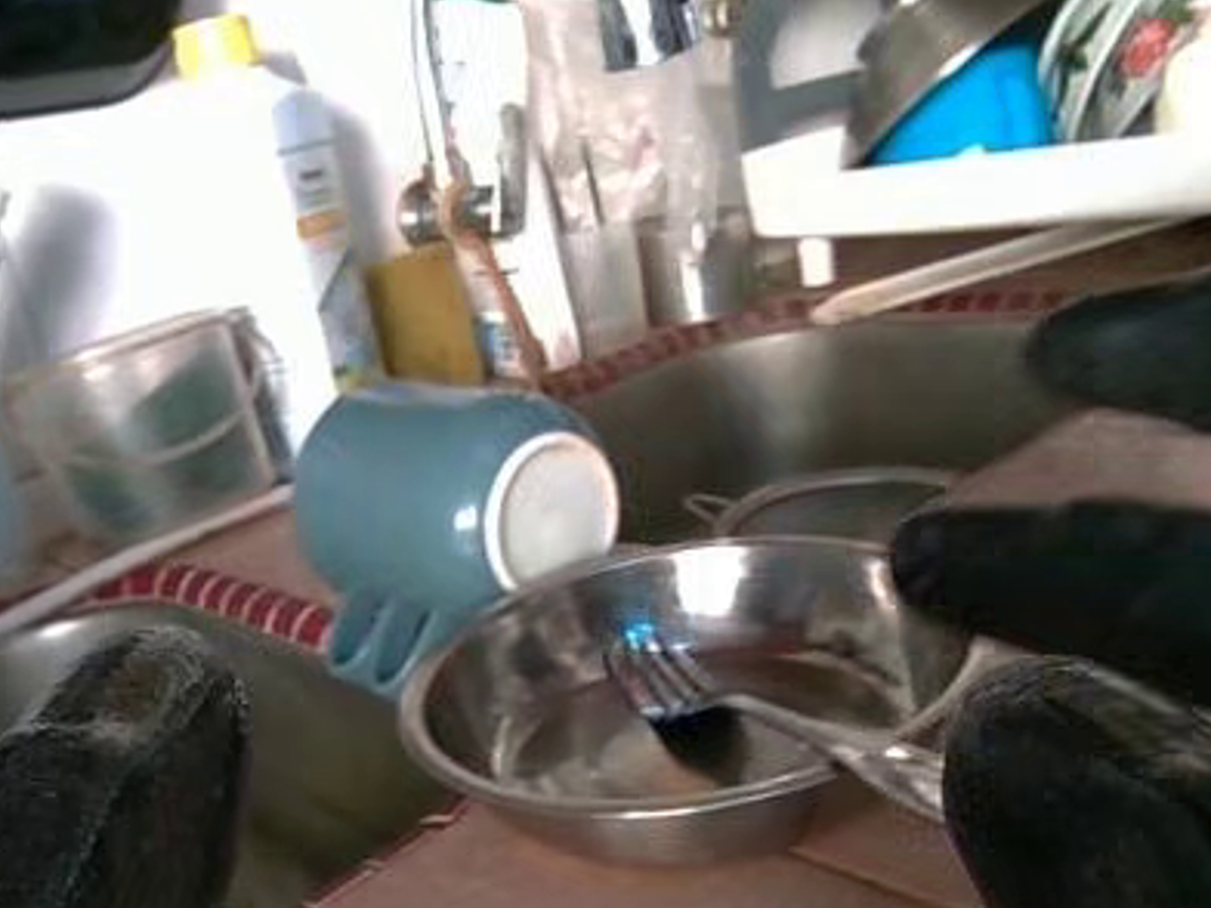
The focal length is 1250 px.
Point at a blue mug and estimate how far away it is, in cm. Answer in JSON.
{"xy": [443, 498], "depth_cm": 39.3}
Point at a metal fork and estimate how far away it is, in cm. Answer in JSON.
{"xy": [656, 674], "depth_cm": 35.6}
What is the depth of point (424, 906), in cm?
28.4
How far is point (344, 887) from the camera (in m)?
0.298
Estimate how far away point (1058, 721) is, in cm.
8.9
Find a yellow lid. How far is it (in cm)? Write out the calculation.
Position in the image: (208, 47)
Endpoints: (174, 52), (256, 37)
Size in the image = √((256 - 174)² + (52 - 37)²) = 83 px
True size ≈ 4.1 cm
Depth = focal length × true size / size in the image = 1250 × 4.1 / 83 = 61.7 cm
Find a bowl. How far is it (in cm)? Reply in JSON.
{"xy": [517, 721], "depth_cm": 33.8}
